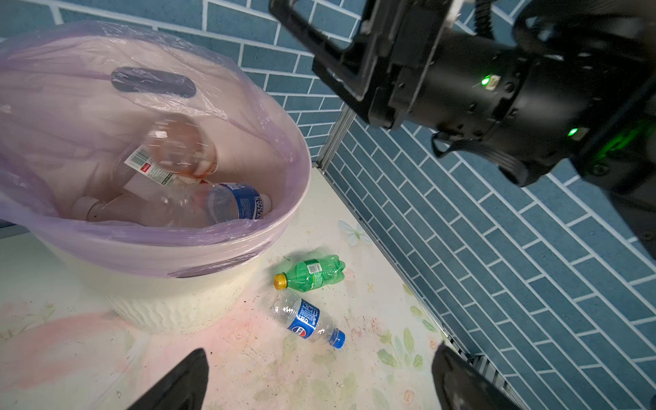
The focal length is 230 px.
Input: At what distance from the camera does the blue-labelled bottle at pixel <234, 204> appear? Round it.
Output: 29 cm
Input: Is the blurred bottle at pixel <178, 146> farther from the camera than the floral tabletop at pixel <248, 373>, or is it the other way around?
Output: the floral tabletop
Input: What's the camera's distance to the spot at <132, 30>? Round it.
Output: 25 cm
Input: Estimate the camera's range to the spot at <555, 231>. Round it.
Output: 46 cm
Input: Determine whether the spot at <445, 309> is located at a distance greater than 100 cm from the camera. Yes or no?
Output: no
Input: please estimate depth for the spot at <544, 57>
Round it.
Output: 12 cm
